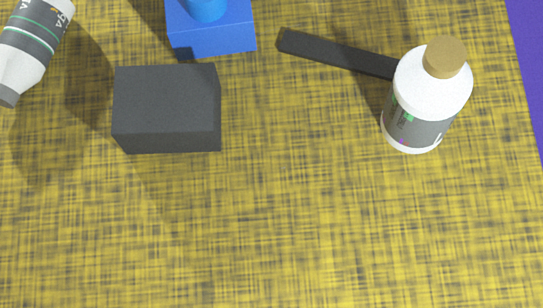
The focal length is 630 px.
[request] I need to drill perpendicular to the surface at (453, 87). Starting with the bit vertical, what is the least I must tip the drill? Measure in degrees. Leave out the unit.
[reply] 58
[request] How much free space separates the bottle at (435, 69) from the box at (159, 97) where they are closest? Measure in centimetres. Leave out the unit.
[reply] 14.9
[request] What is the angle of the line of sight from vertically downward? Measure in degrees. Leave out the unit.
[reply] 19
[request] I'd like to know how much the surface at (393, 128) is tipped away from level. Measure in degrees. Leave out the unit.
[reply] 90
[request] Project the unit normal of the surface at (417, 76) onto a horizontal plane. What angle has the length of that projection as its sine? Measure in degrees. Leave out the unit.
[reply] 58
